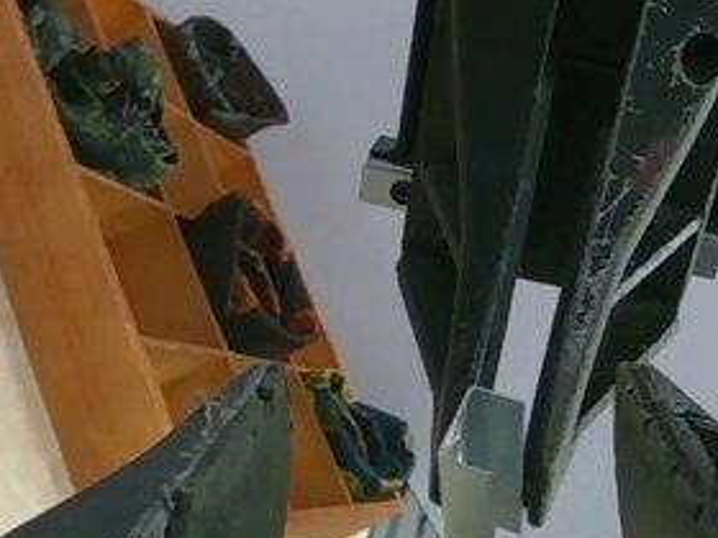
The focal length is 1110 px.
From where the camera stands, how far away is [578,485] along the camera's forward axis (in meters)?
0.869

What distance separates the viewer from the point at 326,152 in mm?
832

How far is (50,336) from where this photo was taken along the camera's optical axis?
48.4cm

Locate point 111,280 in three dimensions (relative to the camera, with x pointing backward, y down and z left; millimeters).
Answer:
(-480, 5, 104)

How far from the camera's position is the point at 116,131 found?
0.524 meters

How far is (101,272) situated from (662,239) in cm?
32.0

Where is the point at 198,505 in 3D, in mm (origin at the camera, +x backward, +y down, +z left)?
(-95, 20, 13)

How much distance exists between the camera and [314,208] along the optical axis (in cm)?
84.2

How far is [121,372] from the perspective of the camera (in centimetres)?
46.8

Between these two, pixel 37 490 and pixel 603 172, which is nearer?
pixel 603 172

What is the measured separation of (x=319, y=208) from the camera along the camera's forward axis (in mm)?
841

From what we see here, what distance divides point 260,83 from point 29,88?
0.841 ft

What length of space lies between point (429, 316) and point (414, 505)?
674 mm

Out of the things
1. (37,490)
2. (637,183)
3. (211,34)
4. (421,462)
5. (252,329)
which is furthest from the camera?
(421,462)

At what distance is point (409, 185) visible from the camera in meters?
0.235

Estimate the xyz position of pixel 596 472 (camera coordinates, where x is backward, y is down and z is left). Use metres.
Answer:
(-0.865, 0.161, -0.188)

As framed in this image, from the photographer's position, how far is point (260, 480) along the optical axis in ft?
0.397

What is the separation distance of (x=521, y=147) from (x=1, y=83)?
387mm

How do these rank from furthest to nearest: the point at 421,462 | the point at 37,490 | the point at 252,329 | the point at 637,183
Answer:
1. the point at 421,462
2. the point at 252,329
3. the point at 37,490
4. the point at 637,183

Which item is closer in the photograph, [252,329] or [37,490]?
[37,490]

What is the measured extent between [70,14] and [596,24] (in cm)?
47.1

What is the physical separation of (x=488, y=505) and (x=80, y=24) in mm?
514
